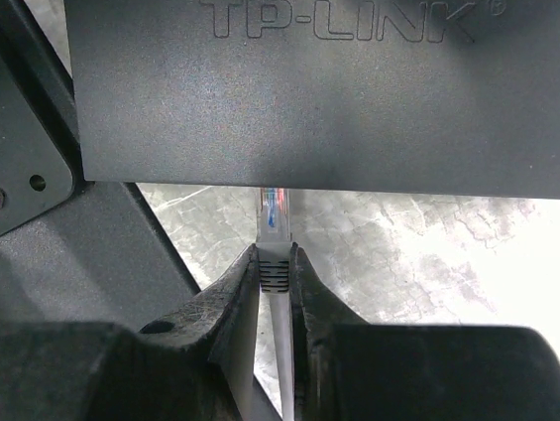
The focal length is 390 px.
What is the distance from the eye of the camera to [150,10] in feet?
0.362

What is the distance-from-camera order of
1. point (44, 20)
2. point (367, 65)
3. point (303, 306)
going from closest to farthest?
1. point (303, 306)
2. point (367, 65)
3. point (44, 20)

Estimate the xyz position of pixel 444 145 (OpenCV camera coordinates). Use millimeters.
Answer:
(49, -19, 114)

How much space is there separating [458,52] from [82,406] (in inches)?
4.57

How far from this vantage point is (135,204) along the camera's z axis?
155 millimetres

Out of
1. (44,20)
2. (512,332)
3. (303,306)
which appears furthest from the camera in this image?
(44,20)

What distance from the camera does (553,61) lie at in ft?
0.350

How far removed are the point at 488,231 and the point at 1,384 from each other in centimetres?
15.5

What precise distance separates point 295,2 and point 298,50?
0.041ft

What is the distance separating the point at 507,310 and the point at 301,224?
92 millimetres

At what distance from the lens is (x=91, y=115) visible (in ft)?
0.401

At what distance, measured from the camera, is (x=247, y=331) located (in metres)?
0.106

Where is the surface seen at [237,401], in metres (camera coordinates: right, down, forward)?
(-0.010, 0.043, 0.089)

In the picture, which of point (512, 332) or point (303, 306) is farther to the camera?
point (303, 306)

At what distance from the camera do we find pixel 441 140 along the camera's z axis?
114 millimetres

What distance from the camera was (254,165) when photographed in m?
0.122

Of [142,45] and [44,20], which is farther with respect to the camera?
[44,20]

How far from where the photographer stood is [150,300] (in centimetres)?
16.6

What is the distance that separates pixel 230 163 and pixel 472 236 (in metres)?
0.097

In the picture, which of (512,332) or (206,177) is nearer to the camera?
(512,332)

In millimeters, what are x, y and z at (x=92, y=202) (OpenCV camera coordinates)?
(-74, -3, 155)

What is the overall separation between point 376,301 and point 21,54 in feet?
0.539

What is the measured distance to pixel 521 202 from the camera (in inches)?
5.66
